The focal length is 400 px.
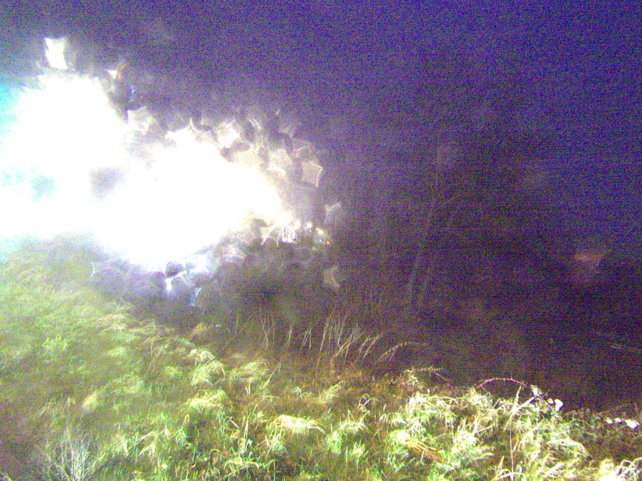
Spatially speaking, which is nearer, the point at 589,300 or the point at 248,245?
the point at 248,245

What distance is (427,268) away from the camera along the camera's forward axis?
2544cm

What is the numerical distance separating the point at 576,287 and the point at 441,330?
58.4m

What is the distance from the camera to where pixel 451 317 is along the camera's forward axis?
25100 mm

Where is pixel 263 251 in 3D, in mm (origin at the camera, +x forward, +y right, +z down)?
(31857, -4679, 868)

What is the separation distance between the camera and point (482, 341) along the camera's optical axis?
24.2 metres

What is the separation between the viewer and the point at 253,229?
3297 cm

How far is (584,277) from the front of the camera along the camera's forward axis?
7083 cm

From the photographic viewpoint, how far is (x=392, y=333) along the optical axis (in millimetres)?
23089

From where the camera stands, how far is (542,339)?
93.0ft

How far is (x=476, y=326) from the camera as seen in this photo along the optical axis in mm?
26671

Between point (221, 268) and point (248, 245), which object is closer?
point (248, 245)

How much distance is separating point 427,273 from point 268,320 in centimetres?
1092

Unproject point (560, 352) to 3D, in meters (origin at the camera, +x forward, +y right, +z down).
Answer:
(23.50, 14.25, 6.40)

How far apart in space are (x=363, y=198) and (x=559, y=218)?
57.4 metres

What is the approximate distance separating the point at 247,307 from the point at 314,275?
933 cm

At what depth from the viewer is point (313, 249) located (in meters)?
44.2

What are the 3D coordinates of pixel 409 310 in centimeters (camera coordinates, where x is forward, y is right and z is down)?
(2566, 572, 437)

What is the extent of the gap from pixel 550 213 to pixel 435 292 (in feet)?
33.2

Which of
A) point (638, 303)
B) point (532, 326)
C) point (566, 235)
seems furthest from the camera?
point (638, 303)

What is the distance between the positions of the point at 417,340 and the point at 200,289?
1228cm

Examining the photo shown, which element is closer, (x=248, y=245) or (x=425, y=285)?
(x=425, y=285)

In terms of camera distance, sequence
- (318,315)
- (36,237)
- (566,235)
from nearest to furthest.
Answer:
(36,237), (318,315), (566,235)
